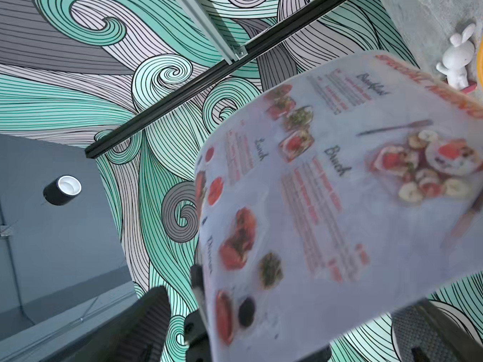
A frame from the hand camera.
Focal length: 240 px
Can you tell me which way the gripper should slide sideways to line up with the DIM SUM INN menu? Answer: Right
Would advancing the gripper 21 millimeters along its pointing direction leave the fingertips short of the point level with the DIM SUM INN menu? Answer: No
